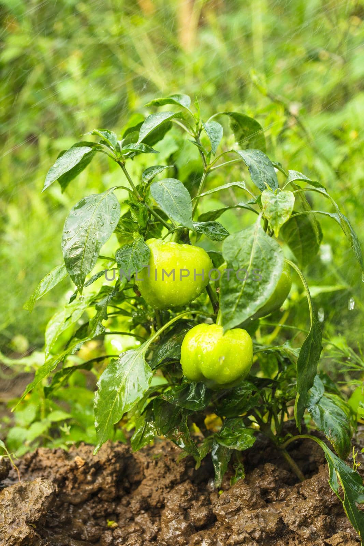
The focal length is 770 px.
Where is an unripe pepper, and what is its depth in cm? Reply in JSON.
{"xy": [177, 281], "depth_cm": 77.5}
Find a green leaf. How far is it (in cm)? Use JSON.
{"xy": [306, 359], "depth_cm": 77.1}
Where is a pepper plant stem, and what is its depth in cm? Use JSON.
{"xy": [140, 197], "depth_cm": 81.1}
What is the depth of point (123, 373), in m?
0.802
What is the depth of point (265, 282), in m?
0.705
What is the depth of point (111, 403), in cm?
78.6
